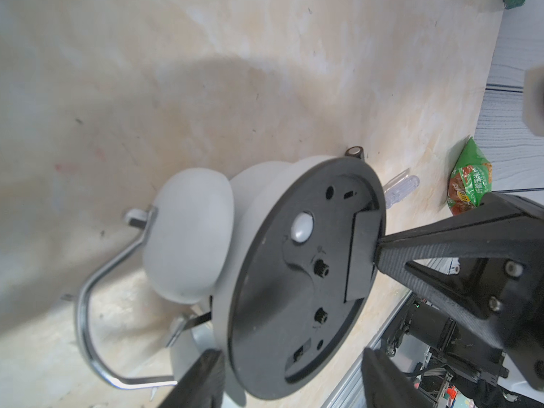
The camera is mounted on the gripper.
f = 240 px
Q1. how far is it the green-and-red snack packet at pixel (470, 181) to the point at (216, 284)
a: 236 mm
b: 443 mm
A1. b: 443 mm

Q2. how far is it the point at (118, 298) to the point at (356, 390)
a: 658 mm
b: 376 mm
A2. b: 376 mm

Q3. how far is it the point at (40, 291) to the point at (522, 11)
a: 652 mm
b: 437 mm
A3. a: 652 mm

